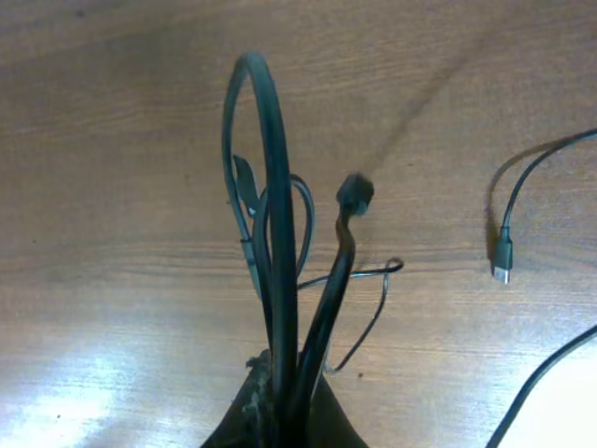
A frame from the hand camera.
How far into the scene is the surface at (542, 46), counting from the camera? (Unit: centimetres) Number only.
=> 33.0
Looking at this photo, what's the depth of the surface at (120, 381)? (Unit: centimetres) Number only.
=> 47.3
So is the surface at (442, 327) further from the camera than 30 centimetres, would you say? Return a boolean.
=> true
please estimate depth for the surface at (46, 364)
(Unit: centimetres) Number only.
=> 50.2
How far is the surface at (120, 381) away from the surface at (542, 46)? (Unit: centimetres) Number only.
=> 54.7
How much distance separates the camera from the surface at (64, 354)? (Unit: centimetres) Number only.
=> 49.4
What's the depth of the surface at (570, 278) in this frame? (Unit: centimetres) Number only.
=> 33.7
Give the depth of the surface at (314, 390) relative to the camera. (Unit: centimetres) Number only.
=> 7.2
